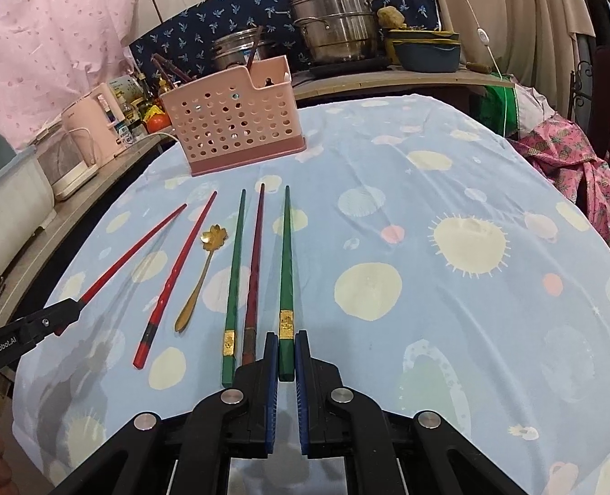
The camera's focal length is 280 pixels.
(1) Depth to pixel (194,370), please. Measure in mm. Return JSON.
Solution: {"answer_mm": 164}
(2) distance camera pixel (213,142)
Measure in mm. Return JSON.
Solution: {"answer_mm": 381}
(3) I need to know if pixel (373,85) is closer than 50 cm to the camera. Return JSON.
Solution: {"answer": false}
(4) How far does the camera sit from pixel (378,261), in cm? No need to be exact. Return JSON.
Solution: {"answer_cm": 20}
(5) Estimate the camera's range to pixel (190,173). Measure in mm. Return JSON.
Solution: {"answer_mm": 434}
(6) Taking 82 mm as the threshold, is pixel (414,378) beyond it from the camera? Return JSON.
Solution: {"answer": true}
